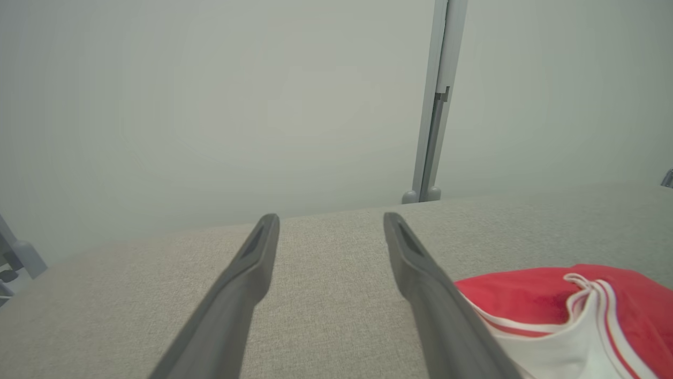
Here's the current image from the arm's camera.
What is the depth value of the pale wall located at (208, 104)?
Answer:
~21 inches.
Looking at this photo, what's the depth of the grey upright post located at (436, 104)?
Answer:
~25 inches.
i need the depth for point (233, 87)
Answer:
~21 inches.
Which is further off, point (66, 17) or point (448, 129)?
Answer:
Point (448, 129).
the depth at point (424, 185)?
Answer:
~29 inches.
